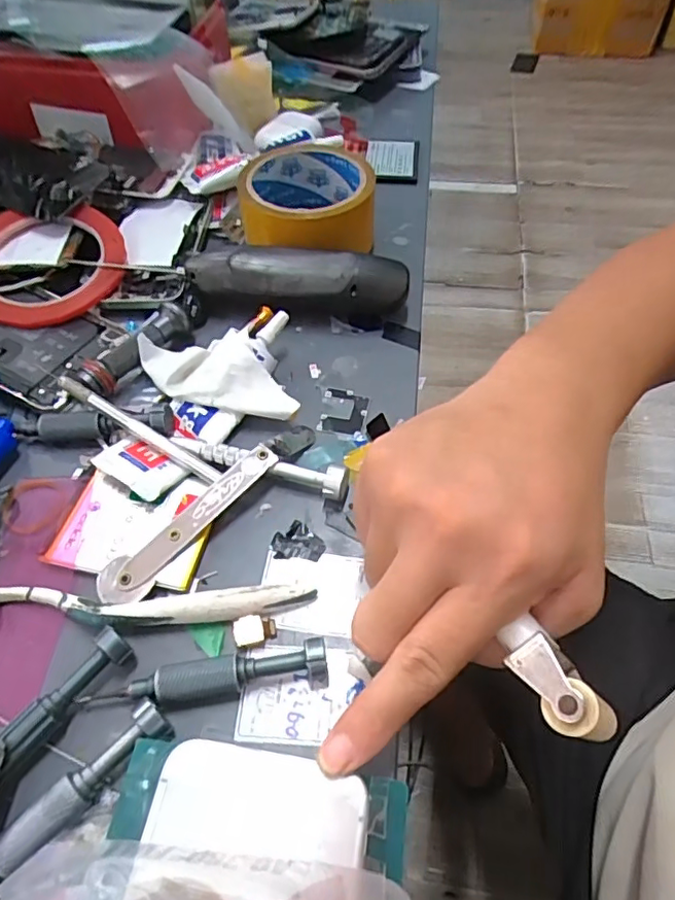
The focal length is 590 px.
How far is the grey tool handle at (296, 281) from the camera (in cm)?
38.7
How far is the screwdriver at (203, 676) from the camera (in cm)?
25.0
